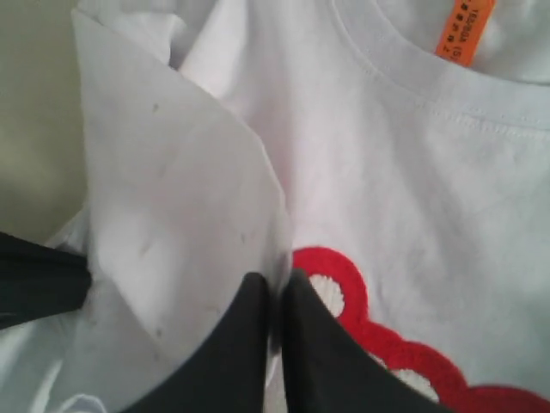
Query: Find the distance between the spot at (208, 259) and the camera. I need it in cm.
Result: ~18.6 centimeters
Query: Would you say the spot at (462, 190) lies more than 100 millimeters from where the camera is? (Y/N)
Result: Y
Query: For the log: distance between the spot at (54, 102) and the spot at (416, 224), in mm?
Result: ~206 millimeters
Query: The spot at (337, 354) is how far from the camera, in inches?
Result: ~3.0 inches
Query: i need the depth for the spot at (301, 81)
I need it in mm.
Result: ~197 millimeters
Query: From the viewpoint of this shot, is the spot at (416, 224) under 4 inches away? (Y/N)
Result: N
